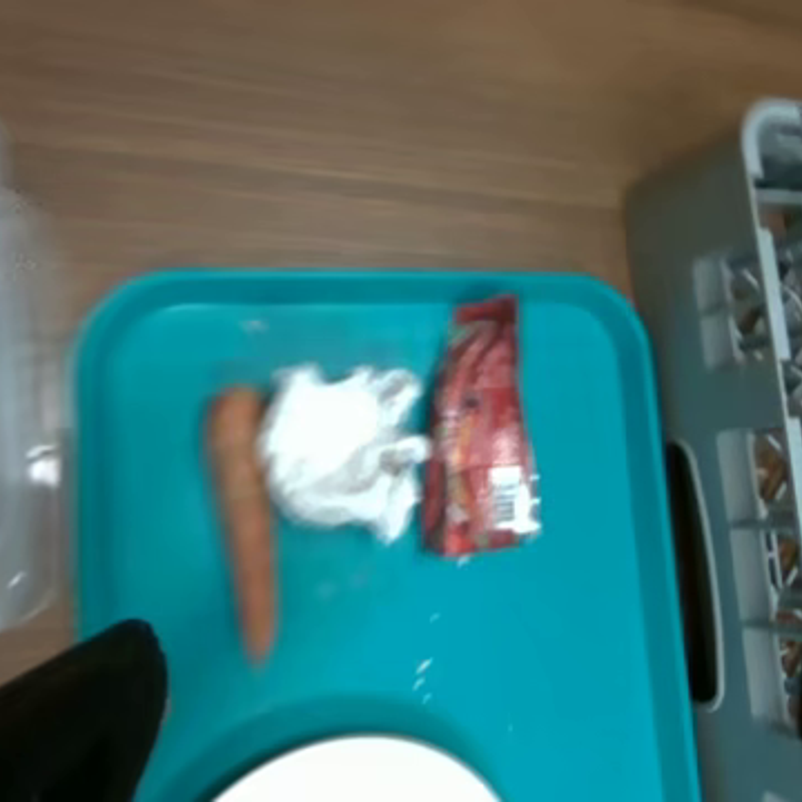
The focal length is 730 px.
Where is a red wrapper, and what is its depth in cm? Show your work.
Position in the image: (480, 480)
Opposite edges: (470, 305), (482, 548)
Apparent size = sqrt((482 - 470)^2 + (548 - 305)^2) = 243 px
Actual size: about 12.6 cm
Distance from the camera = focal length * actual size / apparent size = 730 * 12.6 / 243 = 37.9 cm
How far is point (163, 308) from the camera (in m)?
0.343
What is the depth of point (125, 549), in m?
0.326
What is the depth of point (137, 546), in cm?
32.8
